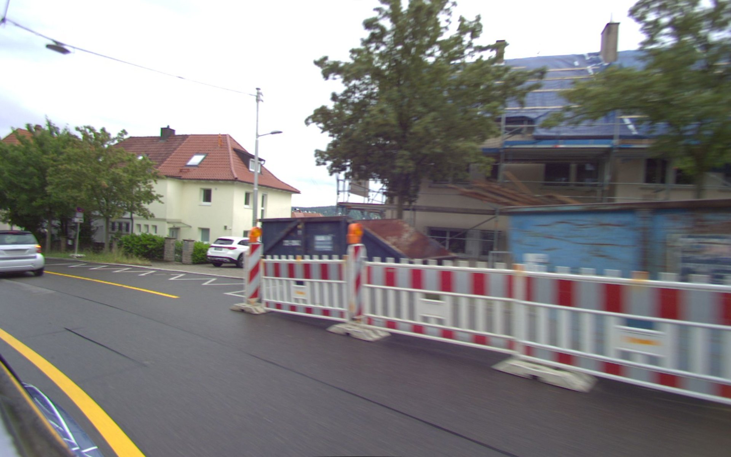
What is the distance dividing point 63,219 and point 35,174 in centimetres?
642

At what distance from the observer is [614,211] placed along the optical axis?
3.93 m

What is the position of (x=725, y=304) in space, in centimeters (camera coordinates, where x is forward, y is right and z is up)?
(293, 281, -58)

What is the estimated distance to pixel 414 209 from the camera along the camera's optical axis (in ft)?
47.3

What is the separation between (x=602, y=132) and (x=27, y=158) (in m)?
27.4

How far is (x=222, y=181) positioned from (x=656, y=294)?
25669mm

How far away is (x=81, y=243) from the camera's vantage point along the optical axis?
27339 millimetres

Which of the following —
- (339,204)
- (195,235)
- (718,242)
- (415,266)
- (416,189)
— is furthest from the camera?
(195,235)

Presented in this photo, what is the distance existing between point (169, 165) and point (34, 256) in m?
18.7

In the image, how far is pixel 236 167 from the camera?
27.7 metres

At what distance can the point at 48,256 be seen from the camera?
1216 centimetres

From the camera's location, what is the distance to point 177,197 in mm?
26701

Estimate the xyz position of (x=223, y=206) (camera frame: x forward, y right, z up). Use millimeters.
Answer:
(26108, -9385, 1371)

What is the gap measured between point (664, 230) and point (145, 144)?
120ft

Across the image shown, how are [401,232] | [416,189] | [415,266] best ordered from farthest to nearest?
1. [416,189]
2. [401,232]
3. [415,266]

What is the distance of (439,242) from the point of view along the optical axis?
7.74m

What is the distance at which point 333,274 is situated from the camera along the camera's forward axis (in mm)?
5748

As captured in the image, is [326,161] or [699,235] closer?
[699,235]

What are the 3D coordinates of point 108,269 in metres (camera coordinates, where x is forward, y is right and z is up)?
(15.55, -10.29, -1.68)

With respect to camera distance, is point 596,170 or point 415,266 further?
point 596,170

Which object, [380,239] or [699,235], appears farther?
[380,239]

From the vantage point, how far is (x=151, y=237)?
78.6ft

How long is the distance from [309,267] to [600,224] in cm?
1226
